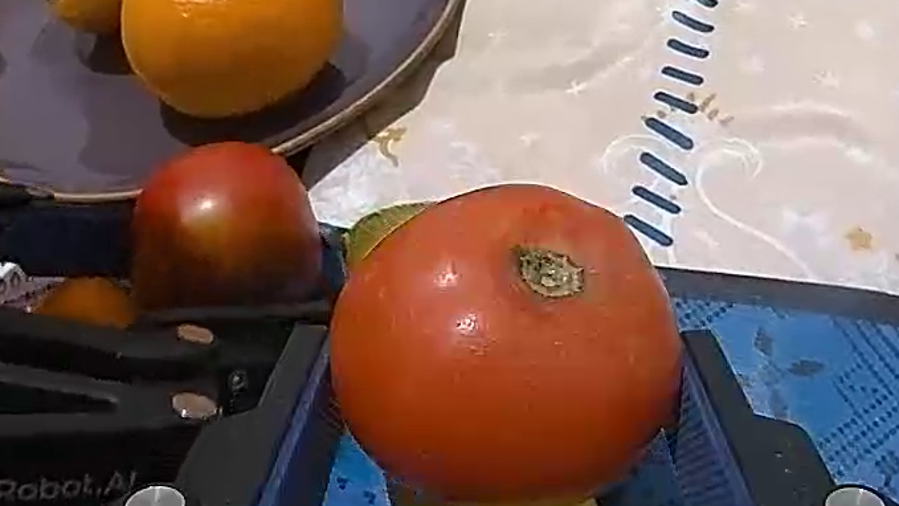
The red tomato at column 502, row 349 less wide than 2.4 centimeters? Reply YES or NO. NO
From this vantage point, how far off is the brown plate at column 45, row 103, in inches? About 10.2 inches from the camera.
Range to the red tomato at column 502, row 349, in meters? 0.094 meters or so.
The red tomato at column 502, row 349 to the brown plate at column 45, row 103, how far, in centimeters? Somewhere around 23.3 centimeters.
